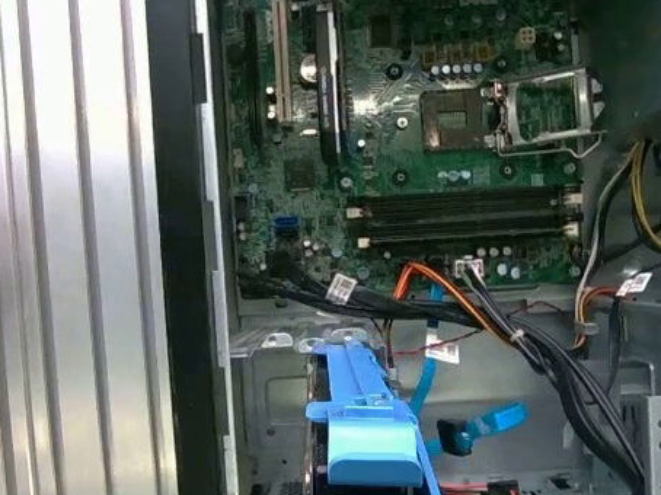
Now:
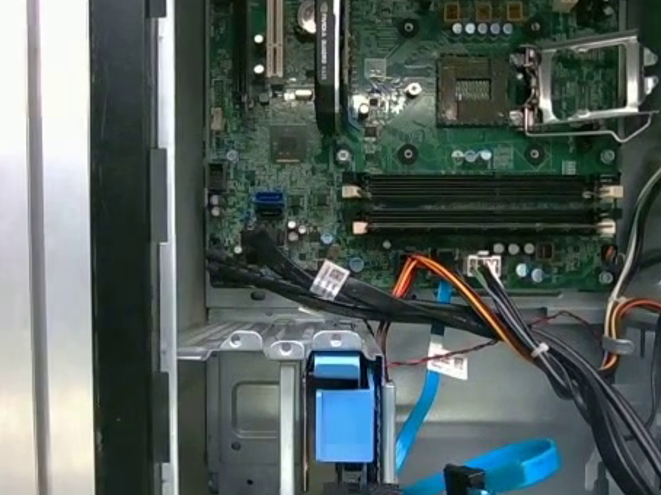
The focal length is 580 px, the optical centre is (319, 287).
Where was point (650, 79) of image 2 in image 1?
[598, 104]
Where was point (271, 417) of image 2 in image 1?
[299, 406]
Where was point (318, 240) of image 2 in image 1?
[329, 255]
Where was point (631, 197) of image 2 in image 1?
[591, 201]
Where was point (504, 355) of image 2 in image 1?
[488, 341]
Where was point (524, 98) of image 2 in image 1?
[496, 124]
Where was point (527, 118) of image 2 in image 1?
[499, 141]
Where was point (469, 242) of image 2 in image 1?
[456, 248]
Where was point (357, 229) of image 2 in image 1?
[361, 244]
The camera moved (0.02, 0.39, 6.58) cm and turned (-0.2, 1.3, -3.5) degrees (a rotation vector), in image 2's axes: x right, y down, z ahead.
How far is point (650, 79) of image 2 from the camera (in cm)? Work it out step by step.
In image 1: (598, 104)
Lens distortion: small
With the camera's turn undone = (598, 104) rotated by (0.2, -1.3, 3.5) degrees = (593, 121)
Shift in x = 593 − 650 = -57 px
Pixels from centre = 593 − 319 = 274 px
Depth = (focal length × move right − pixels from centre × move ahead) ÷ shift = (580 × 0.02 − 274 × 6.58) ÷ (-57) = (11.6 − 1802.92) ÷ (-57) = -1791.32 ÷ (-57) = 31.4 cm
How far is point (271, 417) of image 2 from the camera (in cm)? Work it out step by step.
In image 1: (299, 406)
Lens distortion: small
With the camera's turn undone = (299, 406) rotated by (0.2, -1.3, 3.5) degrees = (279, 402)
Shift in y = 402 − 417 = -15 px
Pixels from centre = 402 − 287 = 115 px
Depth = (focal length × move down − pixels from centre × move ahead) ÷ shift = (580 × 0.39 − 115 × 6.58) ÷ (-15) = (226.2 − 756.7) ÷ (-15) = -530.5 ÷ (-15) = 35.4 cm
